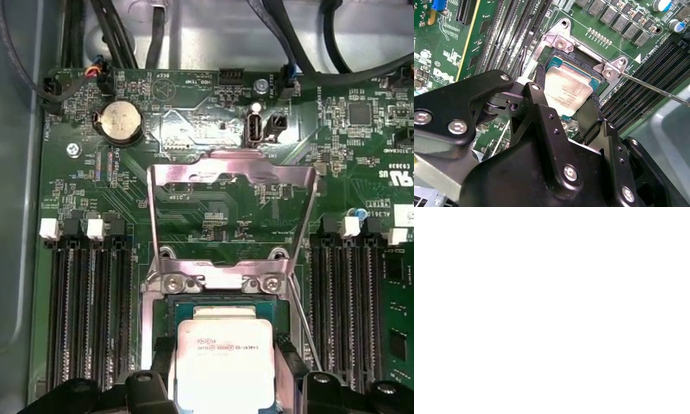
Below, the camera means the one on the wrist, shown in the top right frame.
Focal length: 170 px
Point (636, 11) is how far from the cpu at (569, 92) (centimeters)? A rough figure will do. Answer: 8 centimeters.
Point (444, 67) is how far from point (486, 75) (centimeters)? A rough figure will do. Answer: 9 centimeters.
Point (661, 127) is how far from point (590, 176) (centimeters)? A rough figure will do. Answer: 12 centimeters.
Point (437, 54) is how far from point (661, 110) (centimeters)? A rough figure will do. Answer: 21 centimeters.
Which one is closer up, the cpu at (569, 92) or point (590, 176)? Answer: Point (590, 176).
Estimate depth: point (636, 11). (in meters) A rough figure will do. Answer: 0.12 meters.
